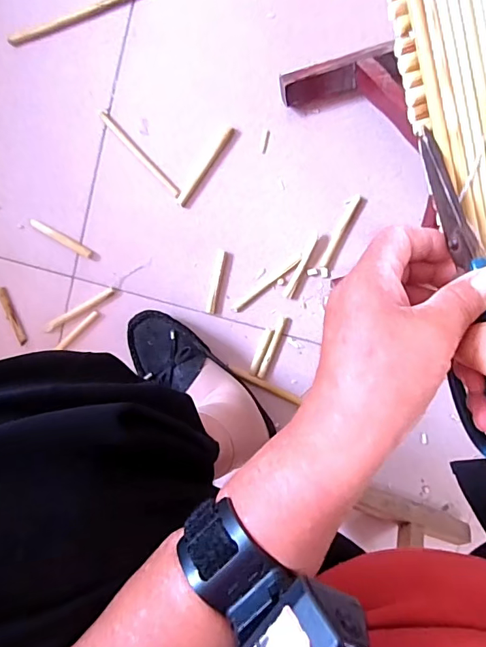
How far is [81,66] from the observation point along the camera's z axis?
542 mm

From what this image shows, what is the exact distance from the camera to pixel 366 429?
0.202 meters

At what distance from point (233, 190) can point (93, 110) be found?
187 millimetres

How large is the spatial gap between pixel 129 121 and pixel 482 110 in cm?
40.5

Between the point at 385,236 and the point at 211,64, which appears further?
the point at 211,64

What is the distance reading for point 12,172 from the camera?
543mm

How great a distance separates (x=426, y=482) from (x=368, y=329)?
1.666 ft

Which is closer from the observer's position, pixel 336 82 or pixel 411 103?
pixel 411 103

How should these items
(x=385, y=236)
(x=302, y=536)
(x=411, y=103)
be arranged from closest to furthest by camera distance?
(x=302, y=536)
(x=385, y=236)
(x=411, y=103)

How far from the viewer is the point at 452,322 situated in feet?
0.698

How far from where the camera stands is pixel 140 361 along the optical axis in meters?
0.554

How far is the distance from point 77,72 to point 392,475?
0.642 meters

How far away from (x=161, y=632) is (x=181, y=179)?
0.477 meters

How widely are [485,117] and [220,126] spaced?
1.144 feet

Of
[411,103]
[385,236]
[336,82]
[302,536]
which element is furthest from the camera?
[336,82]

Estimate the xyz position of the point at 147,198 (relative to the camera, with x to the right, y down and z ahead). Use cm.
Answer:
(-11.6, -15.0, 56.1)

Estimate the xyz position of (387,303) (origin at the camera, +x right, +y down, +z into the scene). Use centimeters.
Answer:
(6.6, -0.9, 21.6)

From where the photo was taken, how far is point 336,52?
53.9 centimetres

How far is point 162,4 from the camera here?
538 mm

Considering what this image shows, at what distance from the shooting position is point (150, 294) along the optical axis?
0.578 meters

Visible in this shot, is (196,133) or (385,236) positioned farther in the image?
(196,133)

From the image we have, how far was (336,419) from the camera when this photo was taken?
20.6 cm

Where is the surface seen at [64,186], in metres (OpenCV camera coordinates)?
(-0.213, -0.163, 0.552)
